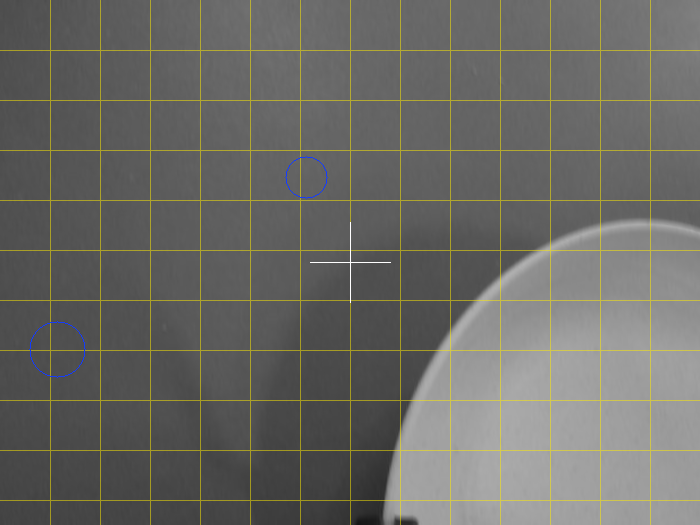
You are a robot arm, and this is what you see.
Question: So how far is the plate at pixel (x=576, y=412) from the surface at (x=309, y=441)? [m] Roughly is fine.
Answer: 0.10 m

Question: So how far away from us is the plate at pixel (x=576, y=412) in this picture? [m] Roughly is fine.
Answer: 0.20 m

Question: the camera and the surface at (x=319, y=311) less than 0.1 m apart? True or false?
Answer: false

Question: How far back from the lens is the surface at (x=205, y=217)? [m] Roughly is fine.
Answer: 0.21 m

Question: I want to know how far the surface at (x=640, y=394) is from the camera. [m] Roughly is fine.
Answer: 0.21 m

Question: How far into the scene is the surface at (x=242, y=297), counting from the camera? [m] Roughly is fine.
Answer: 0.21 m

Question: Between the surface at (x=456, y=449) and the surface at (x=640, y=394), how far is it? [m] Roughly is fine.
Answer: 0.08 m

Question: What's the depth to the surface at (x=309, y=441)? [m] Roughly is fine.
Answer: 0.20 m

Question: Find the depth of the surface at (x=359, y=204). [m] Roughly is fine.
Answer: 0.23 m

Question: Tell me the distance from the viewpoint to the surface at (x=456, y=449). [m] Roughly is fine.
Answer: 0.18 m

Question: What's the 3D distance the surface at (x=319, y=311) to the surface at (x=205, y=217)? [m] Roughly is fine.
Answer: 0.06 m

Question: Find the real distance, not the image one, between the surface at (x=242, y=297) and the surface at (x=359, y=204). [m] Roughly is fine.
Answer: 0.06 m

